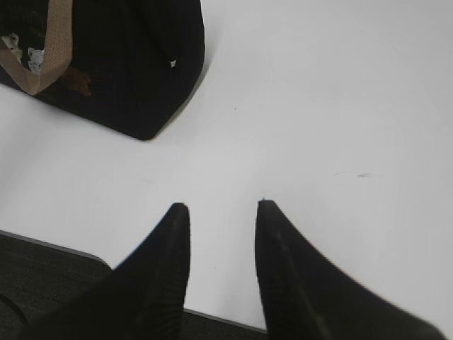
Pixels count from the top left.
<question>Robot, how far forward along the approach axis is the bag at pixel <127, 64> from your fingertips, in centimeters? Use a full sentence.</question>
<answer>Only counting the approach direction, the bag at pixel <127, 64> is forward of the fingertip plane by 25.1 cm.</answer>
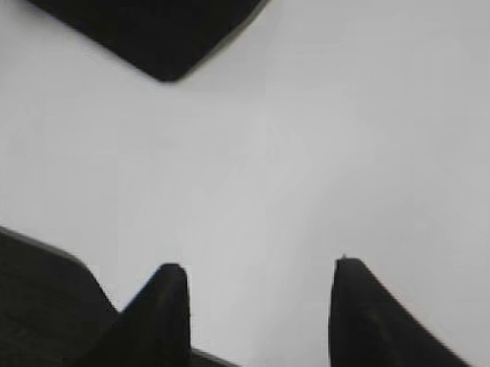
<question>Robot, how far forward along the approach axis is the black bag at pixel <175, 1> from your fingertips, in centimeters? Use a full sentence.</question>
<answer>Only counting the approach direction, the black bag at pixel <175, 1> is forward of the fingertip plane by 27.8 cm.</answer>
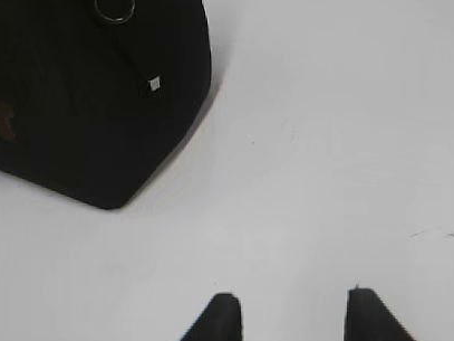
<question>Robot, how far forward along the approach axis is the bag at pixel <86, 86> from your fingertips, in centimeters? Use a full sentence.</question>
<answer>Only counting the approach direction, the bag at pixel <86, 86> is forward of the fingertip plane by 24.5 cm.</answer>
